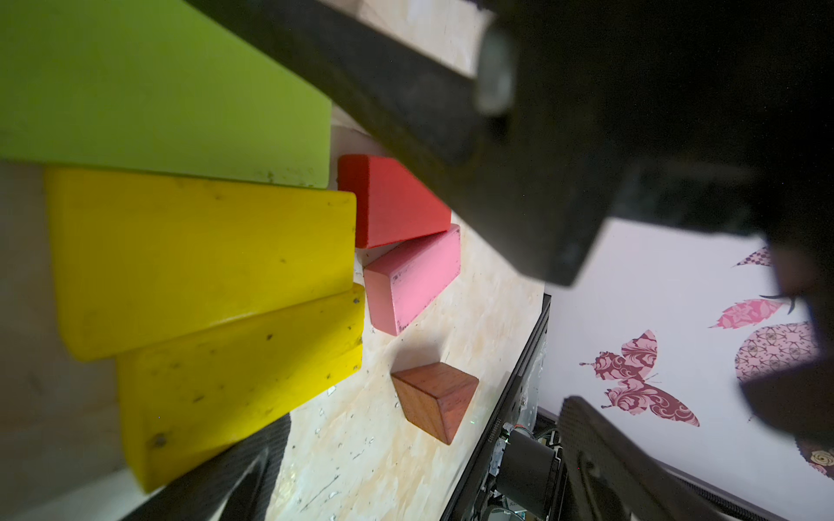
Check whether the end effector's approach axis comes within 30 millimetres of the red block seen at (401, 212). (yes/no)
No.
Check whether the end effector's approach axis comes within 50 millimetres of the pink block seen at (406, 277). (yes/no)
Yes.
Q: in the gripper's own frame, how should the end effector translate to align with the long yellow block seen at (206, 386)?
Left 45 millimetres and up 36 millimetres.
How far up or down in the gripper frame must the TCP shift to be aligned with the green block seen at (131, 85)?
Up 89 millimetres.
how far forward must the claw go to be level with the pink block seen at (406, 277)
44 millimetres.
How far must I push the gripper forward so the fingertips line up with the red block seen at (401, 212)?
45 millimetres.
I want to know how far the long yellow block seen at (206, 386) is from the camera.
61 millimetres.
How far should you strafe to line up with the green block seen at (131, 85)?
Left 47 millimetres.
